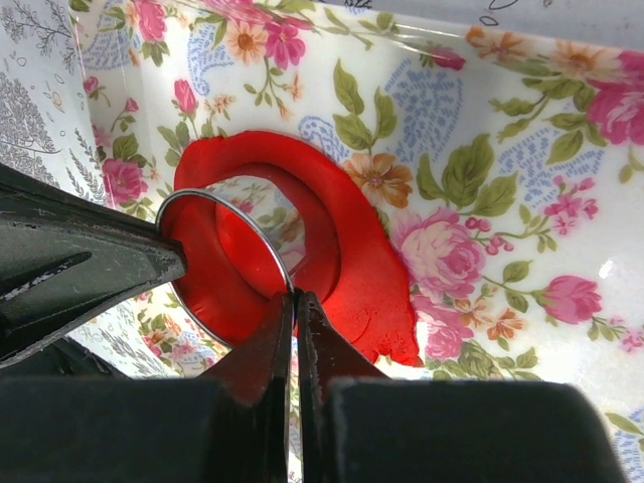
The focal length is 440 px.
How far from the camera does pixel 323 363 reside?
8.4 cm

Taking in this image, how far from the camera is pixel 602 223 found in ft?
0.373

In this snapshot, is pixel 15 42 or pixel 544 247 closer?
pixel 544 247

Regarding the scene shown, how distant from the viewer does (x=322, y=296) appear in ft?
0.536

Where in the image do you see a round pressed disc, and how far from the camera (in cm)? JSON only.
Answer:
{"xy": [246, 257], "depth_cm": 18.1}

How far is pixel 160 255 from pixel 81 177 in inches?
5.39

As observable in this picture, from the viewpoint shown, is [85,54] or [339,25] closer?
[339,25]

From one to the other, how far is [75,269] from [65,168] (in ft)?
0.471

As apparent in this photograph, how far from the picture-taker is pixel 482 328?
0.147 meters

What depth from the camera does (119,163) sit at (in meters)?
0.228

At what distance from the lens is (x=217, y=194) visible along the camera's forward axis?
0.478 ft

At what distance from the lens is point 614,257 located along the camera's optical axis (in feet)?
0.379

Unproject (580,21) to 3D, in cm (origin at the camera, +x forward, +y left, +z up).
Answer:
(9.9, -5.7, 4.9)

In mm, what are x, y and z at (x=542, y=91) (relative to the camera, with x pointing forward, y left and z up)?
(108, -53, 36)

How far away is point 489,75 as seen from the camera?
0.371ft

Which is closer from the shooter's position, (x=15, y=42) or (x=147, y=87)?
(x=147, y=87)

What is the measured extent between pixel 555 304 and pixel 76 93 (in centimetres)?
23.8

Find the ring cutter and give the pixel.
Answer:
[215,193]

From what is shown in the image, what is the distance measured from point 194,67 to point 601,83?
0.135 metres
